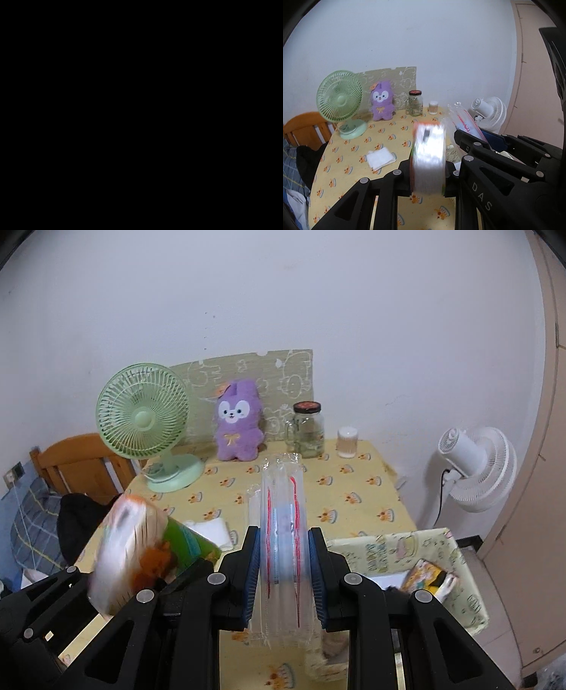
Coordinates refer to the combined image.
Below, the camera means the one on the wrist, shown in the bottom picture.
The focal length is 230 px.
Q: distance from camera to the surface at <176, 360> (mm)? Just the number.
A: 612
Q: distance from camera to the fabric basket at <471, 580> (mm)? Just the number.
A: 175
Q: distance from camera to the purple plush rabbit at <238, 429> (mm)? Just the number.
A: 612
Q: distance from camera to the green fan at <143, 417> (mm)? Just the number.
A: 407
Q: distance from camera to the surface at <102, 464> (mm)? Just the number.
A: 776
Q: distance from camera to the surface at <386, 347> (mm)? Just the number.
A: 579
